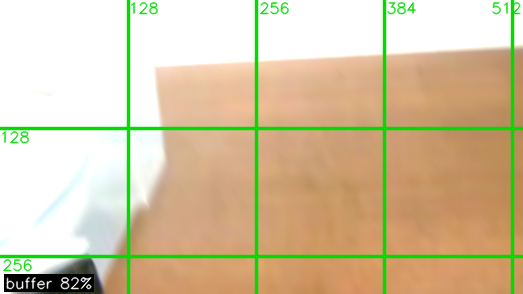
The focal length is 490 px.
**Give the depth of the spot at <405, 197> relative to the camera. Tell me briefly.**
Its depth is about 366 mm.

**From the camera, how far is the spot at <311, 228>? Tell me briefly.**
Close to 352 mm.

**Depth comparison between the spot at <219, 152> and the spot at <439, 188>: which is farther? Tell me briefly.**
That's the spot at <219, 152>.

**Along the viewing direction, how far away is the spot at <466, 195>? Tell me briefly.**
I'd estimate 358 mm.

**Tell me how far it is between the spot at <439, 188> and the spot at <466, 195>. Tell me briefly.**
It's about 22 mm.

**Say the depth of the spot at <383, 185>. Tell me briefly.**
Somewhere near 381 mm.

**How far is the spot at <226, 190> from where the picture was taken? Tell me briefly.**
Looks like 402 mm.

